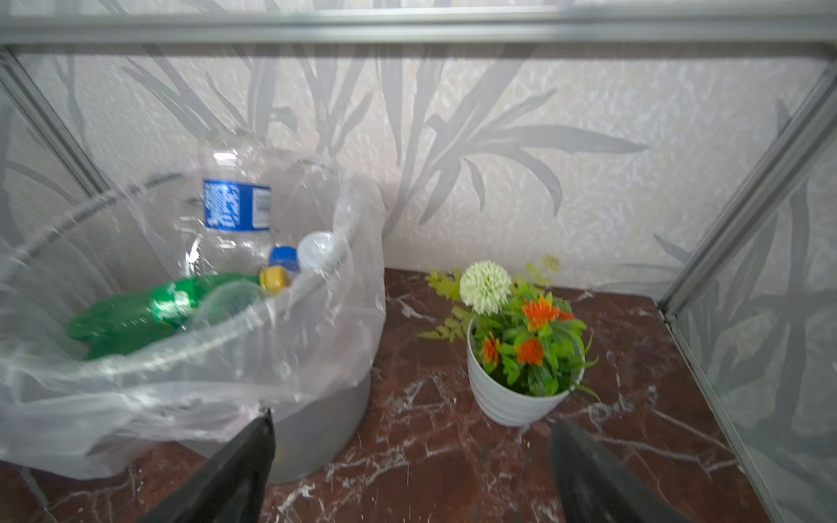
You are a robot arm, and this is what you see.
(1) Would you say the white flower pot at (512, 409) is left or right of the gripper?
a. left b. right
Solution: b. right
(2) Would the hand remain short of the blue-capped bottle at (248, 220) following a 100 millimetres forward move along its axis?
a. Yes b. No
Solution: a. Yes
(3) how far ahead along the gripper direction is the white flower pot
a. 158 millimetres b. 222 millimetres
Solution: a. 158 millimetres
(4) what's the side-to-side gap from the fingers to the green bottle at (126, 322)
a. left by 223 millimetres b. right by 223 millimetres
Solution: a. left by 223 millimetres
(5) What is the forward (approach-axis) distance from the jaw tips to the green bottle at (126, 322)?
a. 437 millimetres b. 132 millimetres c. 240 millimetres d. 796 millimetres
Solution: b. 132 millimetres
(6) Is the blue-capped bottle at (248, 220) positioned to the left or right of the gripper in this frame?
a. right b. left
Solution: b. left
